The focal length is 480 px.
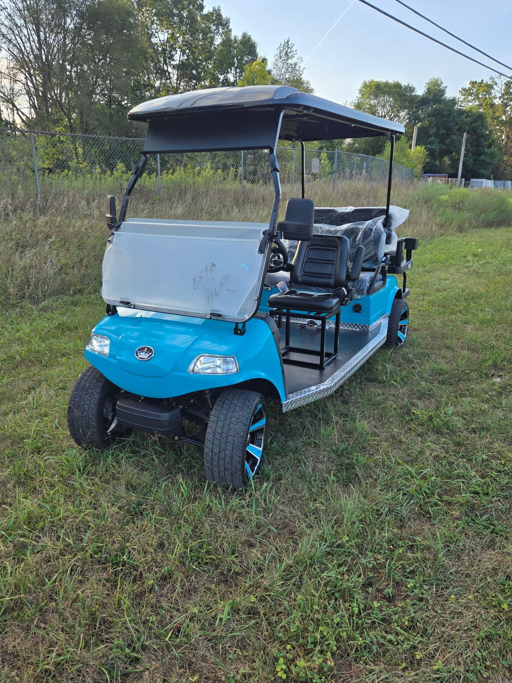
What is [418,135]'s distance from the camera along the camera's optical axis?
40767 mm

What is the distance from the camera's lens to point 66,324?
514cm

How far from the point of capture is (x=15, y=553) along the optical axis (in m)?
2.25

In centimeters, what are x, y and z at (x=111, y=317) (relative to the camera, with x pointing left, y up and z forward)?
(87, 14, 290)

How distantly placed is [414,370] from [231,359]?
7.88ft

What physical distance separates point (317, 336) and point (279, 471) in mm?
1659

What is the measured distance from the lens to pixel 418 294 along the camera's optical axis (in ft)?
22.8

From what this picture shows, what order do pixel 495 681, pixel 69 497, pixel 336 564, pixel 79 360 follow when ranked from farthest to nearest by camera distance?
pixel 79 360, pixel 69 497, pixel 336 564, pixel 495 681

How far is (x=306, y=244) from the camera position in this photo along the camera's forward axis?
421 cm

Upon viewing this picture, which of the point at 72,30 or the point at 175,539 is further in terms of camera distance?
the point at 72,30

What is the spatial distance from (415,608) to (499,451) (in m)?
1.47

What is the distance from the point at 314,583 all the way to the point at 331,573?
10 centimetres

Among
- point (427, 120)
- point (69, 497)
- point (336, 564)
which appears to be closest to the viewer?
point (336, 564)

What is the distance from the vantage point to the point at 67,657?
5.75 ft

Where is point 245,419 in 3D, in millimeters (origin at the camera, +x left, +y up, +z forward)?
(52, -402, 2467)

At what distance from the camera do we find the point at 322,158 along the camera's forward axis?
43.3 ft

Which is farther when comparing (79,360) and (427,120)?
(427,120)

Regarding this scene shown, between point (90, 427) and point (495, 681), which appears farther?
point (90, 427)

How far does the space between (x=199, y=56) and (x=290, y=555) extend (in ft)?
123

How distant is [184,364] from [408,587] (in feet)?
4.76

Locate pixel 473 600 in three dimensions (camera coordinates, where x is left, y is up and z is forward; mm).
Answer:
(-915, -1093, 2016)

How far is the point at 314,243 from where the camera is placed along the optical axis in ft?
13.7

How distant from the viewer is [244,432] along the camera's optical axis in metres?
2.45
